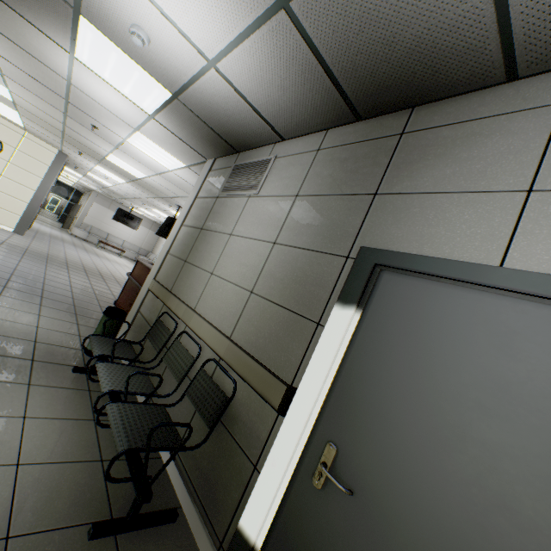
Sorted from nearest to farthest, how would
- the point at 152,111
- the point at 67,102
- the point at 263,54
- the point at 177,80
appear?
the point at 263,54 < the point at 177,80 < the point at 152,111 < the point at 67,102

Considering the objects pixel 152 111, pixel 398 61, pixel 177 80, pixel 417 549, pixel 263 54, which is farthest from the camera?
pixel 152 111

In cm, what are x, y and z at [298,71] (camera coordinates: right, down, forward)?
(17, -156, 211)

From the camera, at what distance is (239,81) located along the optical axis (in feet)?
8.15

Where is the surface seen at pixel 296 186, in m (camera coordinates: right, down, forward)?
(0.20, -0.84, 2.60)

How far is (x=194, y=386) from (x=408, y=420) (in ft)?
5.65

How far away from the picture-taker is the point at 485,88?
5.38 ft

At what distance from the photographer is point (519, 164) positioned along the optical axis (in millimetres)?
1362

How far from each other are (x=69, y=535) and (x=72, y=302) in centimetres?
473

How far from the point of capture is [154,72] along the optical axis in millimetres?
2930

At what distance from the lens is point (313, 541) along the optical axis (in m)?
1.33

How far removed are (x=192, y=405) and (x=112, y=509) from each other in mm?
806

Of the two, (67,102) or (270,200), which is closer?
(270,200)

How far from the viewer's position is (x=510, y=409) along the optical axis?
1045 millimetres

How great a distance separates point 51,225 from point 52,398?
2102 centimetres

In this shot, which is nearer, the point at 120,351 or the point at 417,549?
the point at 417,549

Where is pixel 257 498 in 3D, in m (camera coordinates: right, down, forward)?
(-0.10, 1.30, 1.61)

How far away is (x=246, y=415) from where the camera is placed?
1.94 meters

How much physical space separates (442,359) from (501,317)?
0.30m

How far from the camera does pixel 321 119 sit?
8.14ft

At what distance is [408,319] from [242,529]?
154 cm

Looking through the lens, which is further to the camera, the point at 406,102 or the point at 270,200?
the point at 270,200

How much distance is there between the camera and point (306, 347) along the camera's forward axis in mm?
1813
